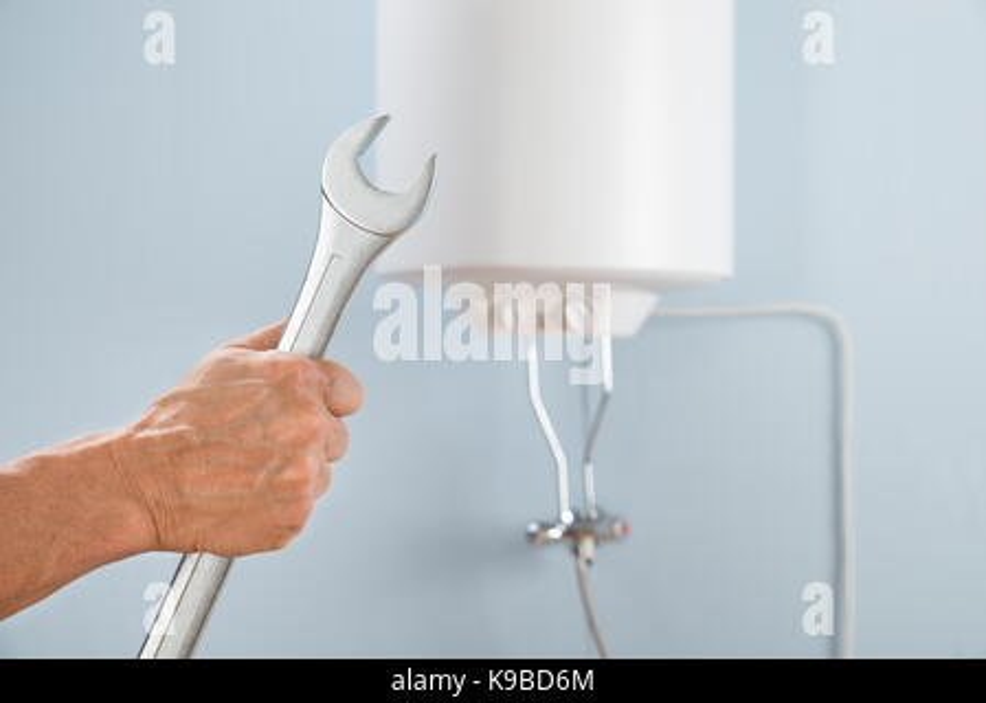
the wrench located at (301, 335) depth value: 0.699 m
